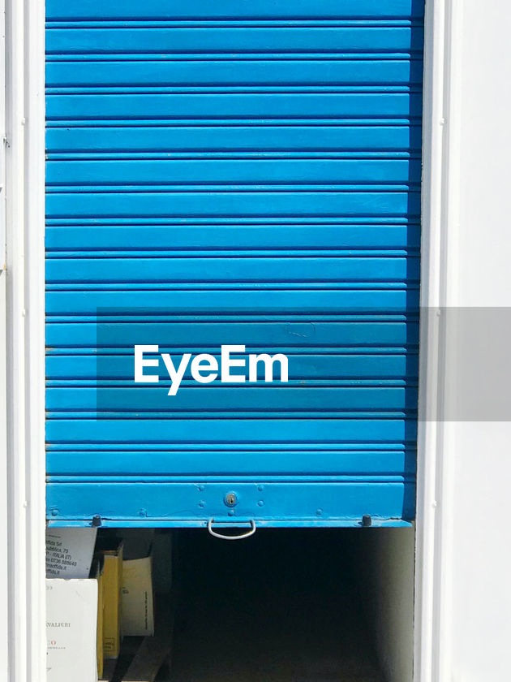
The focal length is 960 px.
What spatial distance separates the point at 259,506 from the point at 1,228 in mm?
1695

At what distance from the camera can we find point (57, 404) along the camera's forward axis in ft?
14.2

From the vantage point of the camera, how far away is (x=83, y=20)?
426cm

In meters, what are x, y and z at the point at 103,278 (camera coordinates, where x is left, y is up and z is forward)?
(0.68, 0.28, 4.30)

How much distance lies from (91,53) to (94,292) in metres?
1.06

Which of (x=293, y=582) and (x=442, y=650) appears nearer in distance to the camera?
(x=442, y=650)

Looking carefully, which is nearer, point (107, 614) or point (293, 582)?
point (107, 614)

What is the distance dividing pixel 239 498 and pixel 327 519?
41 centimetres

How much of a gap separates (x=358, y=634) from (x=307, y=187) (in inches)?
115

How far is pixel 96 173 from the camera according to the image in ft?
14.0

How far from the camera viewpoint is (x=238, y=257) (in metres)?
4.33

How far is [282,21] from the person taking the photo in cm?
429

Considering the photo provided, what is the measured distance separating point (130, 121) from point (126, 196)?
0.34m

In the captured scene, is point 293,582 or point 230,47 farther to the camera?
point 293,582

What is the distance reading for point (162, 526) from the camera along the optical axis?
4353 millimetres

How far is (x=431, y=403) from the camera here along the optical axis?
14.1 ft

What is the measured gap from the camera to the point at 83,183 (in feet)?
14.1

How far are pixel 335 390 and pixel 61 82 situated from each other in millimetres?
1847

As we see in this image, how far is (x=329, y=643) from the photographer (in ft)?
18.7

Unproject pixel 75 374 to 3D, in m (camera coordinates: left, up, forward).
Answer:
(0.81, -0.15, 4.32)

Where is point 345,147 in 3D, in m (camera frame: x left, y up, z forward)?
(-0.40, 0.86, 4.33)
